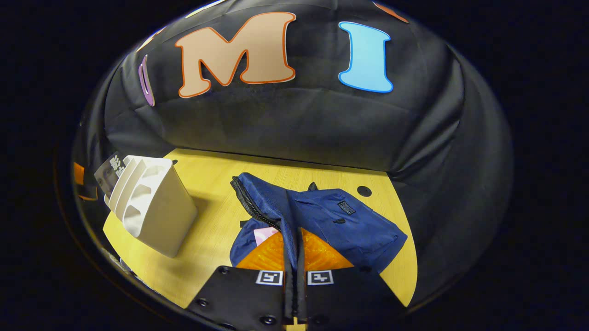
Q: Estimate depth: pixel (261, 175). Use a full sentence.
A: Pixel (261, 175) sits 0.533 meters from the camera.
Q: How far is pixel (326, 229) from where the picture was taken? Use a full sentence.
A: The depth of pixel (326, 229) is 0.326 meters.
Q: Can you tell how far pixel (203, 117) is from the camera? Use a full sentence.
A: In camera coordinates, pixel (203, 117) has a depth of 0.445 meters.
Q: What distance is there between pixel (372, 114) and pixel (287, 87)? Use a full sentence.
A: The distance of pixel (372, 114) from pixel (287, 87) is about 0.259 meters.
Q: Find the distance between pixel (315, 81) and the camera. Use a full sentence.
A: Looking through the camera, pixel (315, 81) is about 0.332 meters away.
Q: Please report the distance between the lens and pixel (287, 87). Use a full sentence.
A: The camera depth at pixel (287, 87) is 0.355 meters.
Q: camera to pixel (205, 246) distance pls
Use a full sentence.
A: The z-distance from the camera to pixel (205, 246) is 0.275 meters.
